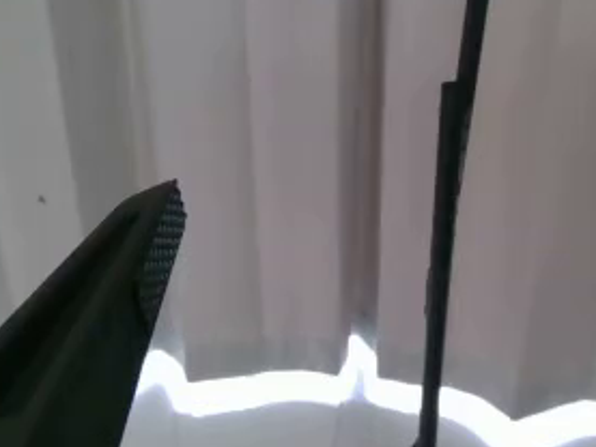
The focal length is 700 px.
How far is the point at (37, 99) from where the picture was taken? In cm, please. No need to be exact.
111 centimetres or so.
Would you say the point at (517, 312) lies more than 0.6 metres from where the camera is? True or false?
True.
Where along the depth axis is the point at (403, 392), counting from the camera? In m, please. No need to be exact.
Roughly 1.30 metres from the viewpoint.
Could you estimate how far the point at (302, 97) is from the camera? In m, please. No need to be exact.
It's about 1.08 metres away.
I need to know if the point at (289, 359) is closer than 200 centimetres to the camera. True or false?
True.
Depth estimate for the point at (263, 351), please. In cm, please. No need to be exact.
The camera is 132 centimetres from the point at (263, 351).
